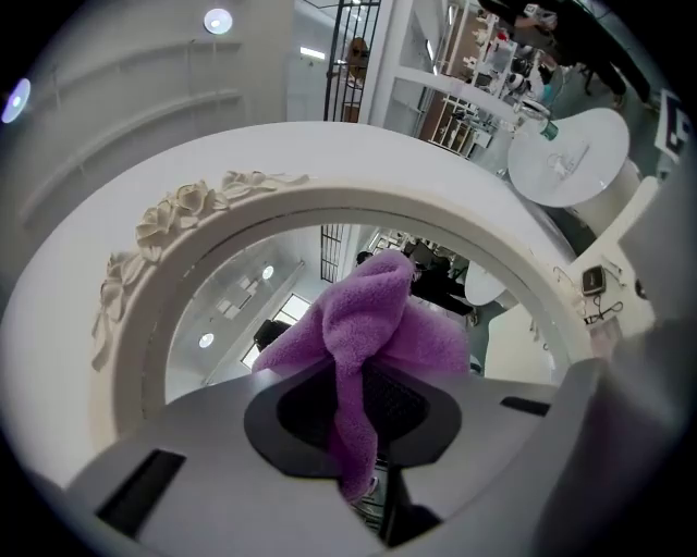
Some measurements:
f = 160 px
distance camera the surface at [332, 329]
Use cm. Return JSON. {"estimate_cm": 9}
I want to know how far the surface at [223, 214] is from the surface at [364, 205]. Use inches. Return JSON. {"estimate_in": 7}
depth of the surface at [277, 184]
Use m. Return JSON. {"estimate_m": 0.18}
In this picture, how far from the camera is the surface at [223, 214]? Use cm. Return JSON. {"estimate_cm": 14}
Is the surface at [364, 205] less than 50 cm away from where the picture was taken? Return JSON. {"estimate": true}
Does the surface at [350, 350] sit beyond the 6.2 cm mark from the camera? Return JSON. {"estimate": true}
